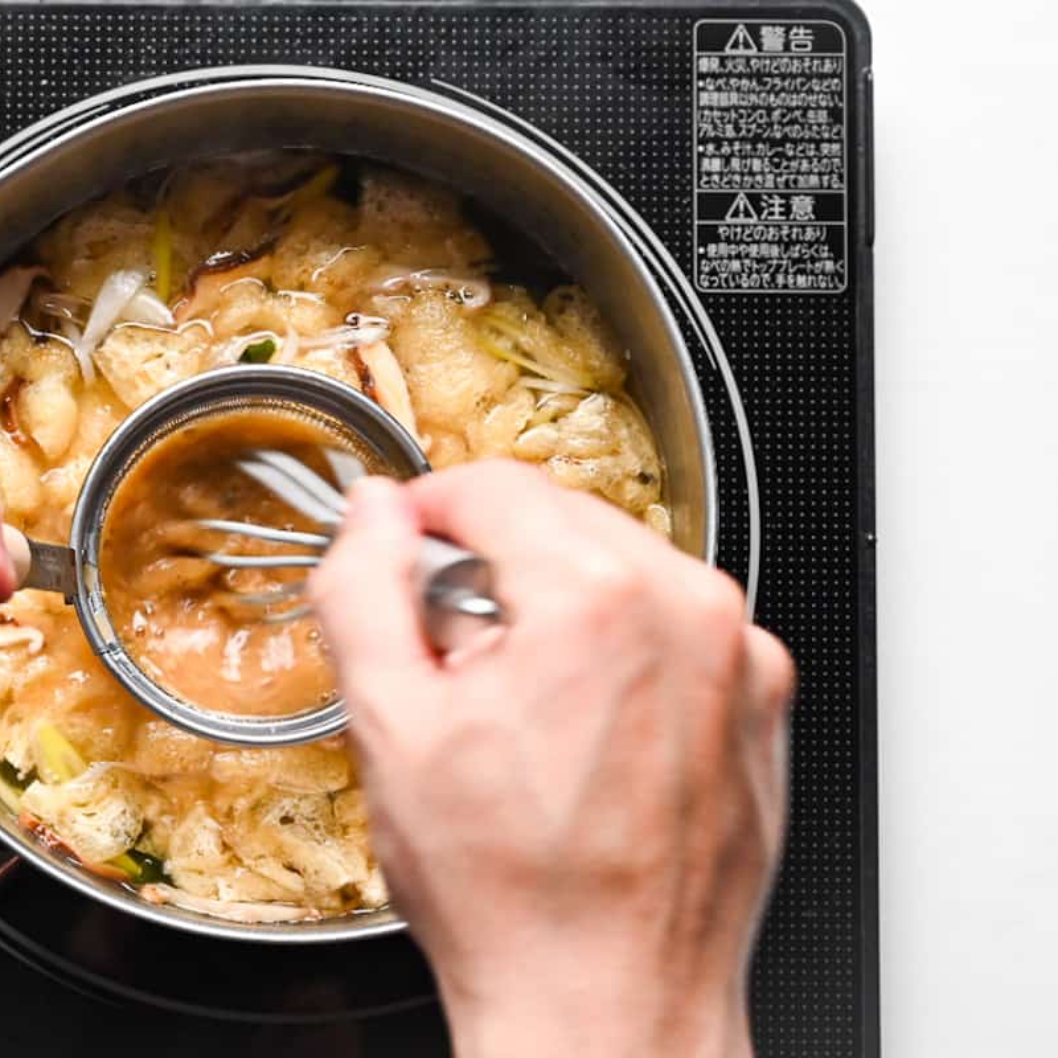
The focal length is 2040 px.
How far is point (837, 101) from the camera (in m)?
0.515
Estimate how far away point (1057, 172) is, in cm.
53.7
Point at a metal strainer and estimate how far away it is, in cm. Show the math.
Location: (216, 404)
Endpoints: (20, 579), (425, 470)
Apparent size = sqrt((425 - 20)^2 + (579 - 470)^2) = 419 px
Physical size ≈ 9.7 cm
Depth = focal length * physical size / apparent size = 2040 * 9.7 / 419 = 47.2 cm
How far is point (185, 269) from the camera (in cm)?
50.1
